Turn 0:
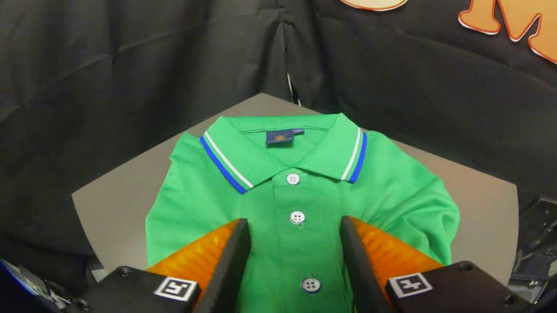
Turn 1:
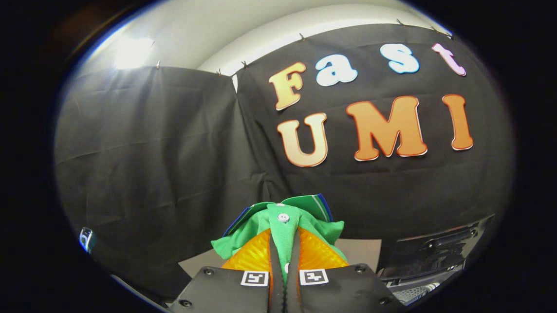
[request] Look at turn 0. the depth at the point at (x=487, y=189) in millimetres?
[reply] 187
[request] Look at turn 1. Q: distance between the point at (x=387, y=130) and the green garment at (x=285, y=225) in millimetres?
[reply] 753
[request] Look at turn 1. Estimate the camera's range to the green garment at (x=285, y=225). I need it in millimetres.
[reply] 127
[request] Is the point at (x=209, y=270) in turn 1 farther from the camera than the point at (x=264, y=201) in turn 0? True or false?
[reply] False.
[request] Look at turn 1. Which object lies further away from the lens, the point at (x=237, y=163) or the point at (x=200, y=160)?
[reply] point at (x=237, y=163)
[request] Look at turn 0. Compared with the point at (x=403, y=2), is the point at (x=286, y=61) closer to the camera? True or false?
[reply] False.
